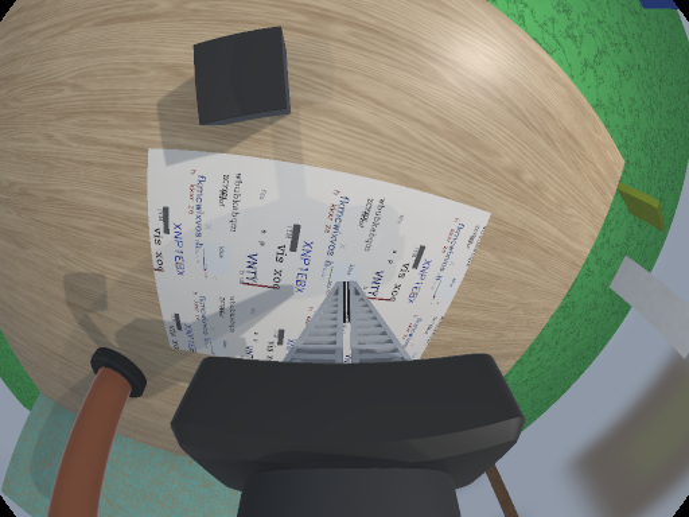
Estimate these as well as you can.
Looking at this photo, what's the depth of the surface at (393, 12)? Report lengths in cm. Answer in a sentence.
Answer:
The surface at (393, 12) is at a depth of 12.5 cm.
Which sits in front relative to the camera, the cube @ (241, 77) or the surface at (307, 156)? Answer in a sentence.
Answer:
Between the surface at (307, 156) and the cube @ (241, 77), the nearer to the camera turns out to be the cube @ (241, 77).
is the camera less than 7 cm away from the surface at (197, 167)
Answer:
No.
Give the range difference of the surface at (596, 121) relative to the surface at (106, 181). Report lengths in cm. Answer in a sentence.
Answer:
The depth of the surface at (596, 121) minus the depth of the surface at (106, 181) comes out to 3.2 cm.
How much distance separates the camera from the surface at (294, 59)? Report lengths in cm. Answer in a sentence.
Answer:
The surface at (294, 59) lies at roughly 13.7 cm from the camera.
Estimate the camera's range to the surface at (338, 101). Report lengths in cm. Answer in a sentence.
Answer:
Seen from the camera, the surface at (338, 101) lies at a depth of 15.6 cm.
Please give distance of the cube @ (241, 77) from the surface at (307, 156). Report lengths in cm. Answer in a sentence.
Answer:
The surface at (307, 156) lies at a distance from the cube @ (241, 77) of about 7.7 cm.
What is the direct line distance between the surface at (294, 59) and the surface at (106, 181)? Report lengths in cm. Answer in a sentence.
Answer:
The estimated distance from the surface at (106, 181) to the surface at (294, 59) is 17.8 cm.
